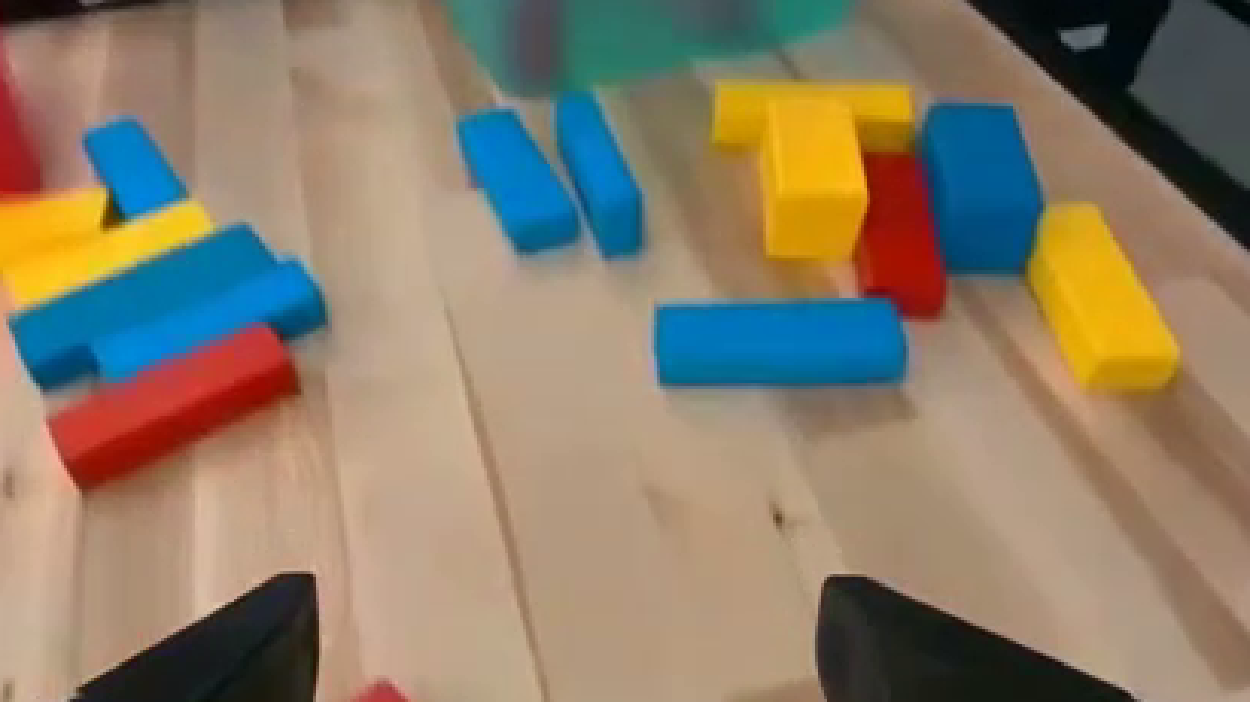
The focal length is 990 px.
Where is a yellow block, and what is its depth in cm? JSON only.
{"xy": [1117, 338], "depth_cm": 29.3}
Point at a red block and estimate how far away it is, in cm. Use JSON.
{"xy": [150, 414], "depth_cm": 30.1}
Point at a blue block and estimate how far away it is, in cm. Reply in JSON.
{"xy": [798, 341], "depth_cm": 30.2}
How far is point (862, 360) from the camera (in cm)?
30.0
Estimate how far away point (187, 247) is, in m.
0.353
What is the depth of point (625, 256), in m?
0.356
